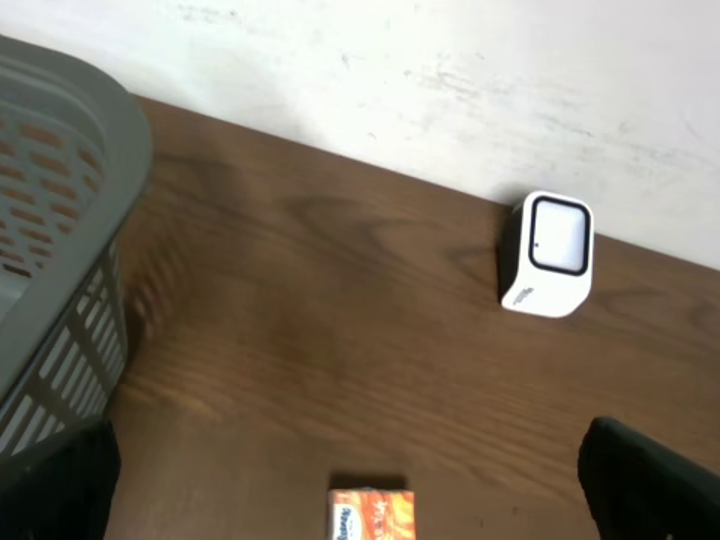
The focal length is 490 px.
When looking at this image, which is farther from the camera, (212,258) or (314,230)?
(314,230)

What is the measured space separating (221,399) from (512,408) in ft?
0.976

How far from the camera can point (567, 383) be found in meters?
0.545

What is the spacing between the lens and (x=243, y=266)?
523 mm

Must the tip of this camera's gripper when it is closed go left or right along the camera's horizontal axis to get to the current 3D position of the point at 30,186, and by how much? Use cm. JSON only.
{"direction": "left", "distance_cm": 23.0}

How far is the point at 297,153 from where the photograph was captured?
2.025 feet

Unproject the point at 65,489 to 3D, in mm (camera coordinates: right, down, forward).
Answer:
(-50, 37, 80)

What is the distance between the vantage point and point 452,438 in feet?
1.590

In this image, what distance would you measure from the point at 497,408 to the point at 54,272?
1.415 feet

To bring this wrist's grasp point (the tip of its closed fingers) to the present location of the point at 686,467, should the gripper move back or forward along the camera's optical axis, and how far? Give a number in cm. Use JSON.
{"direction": "back", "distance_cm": 2.2}

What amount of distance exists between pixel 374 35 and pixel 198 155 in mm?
248

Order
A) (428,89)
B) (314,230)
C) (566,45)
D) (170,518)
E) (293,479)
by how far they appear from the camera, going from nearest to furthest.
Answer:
(170,518), (293,479), (566,45), (428,89), (314,230)

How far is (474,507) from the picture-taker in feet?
1.499

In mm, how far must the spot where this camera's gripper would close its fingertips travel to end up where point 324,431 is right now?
384

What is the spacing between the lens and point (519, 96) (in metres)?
0.519

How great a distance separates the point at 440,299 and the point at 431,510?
0.724ft

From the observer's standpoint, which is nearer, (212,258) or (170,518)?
(170,518)

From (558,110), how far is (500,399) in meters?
0.314

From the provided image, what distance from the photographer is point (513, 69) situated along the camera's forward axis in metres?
0.493

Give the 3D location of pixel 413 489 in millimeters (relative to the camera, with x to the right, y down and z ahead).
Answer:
(49, 204, 452)

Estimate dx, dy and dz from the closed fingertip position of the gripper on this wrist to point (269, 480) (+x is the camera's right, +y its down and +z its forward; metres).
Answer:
(-0.077, 0.153, 0.332)

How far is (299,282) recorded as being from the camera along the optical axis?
0.529m

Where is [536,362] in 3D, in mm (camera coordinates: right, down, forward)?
(196, 103, 550)

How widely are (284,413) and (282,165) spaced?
303 mm

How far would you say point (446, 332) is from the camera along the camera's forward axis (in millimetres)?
541

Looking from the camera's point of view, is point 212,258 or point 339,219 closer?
point 212,258

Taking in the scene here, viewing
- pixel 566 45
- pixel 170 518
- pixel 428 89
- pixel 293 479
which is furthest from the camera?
pixel 428 89
